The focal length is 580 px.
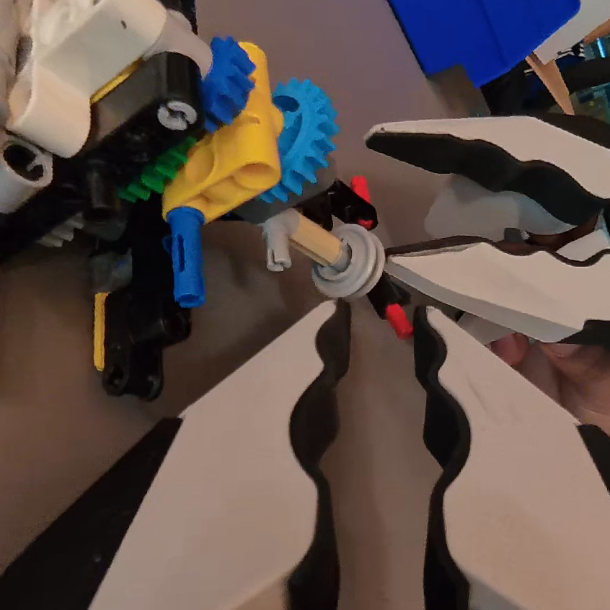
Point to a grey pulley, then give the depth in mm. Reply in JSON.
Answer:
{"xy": [350, 267], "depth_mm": 141}

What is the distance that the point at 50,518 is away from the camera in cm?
10.7

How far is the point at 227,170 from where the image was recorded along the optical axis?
0.098m

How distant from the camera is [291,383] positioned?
0.103m

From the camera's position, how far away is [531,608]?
6.0cm

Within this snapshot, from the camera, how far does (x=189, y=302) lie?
0.328 ft

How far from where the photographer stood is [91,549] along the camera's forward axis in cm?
7.5

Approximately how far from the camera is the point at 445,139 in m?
0.172

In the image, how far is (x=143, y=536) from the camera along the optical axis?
7.6 centimetres
